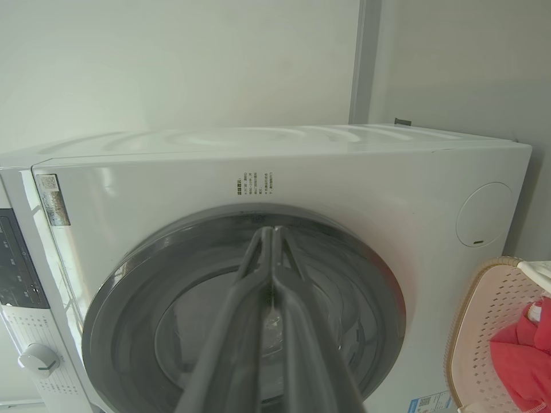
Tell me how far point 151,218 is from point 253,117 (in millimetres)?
611

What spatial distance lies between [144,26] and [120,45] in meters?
0.085

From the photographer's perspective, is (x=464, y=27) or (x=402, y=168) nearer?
(x=402, y=168)

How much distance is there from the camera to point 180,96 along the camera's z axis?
861 mm

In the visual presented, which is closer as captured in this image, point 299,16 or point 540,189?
point 540,189

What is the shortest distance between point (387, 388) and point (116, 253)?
0.545 meters

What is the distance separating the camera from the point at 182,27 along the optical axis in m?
0.814

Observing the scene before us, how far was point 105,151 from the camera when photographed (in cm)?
43.0

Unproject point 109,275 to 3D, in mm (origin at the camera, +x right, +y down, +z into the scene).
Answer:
(-224, 93, 379)

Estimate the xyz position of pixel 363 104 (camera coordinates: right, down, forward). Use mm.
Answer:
(280, -326, 918)

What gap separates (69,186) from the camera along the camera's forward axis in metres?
0.342

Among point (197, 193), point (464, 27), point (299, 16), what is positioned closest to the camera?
point (197, 193)

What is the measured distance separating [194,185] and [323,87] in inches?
26.62

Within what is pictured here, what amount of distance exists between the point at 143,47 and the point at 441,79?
2.544 ft

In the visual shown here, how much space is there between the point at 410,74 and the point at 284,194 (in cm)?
60.5

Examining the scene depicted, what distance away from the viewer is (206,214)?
1.177 feet

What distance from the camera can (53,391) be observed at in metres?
0.493

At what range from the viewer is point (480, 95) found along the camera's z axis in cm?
53.5

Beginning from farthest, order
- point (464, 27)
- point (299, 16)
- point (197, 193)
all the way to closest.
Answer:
point (299, 16)
point (464, 27)
point (197, 193)

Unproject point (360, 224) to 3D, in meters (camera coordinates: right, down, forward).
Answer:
(0.123, 0.026, 0.402)

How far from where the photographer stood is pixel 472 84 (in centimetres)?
55.4

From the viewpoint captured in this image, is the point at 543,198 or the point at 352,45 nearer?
the point at 543,198

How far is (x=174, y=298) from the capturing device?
0.400m
